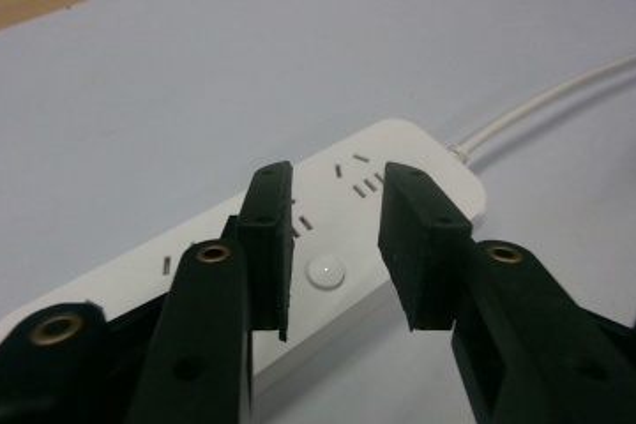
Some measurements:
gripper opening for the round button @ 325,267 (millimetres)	14
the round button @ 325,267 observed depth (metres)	0.149
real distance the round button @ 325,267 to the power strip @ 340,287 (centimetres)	0.9
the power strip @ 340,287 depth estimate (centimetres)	14.6
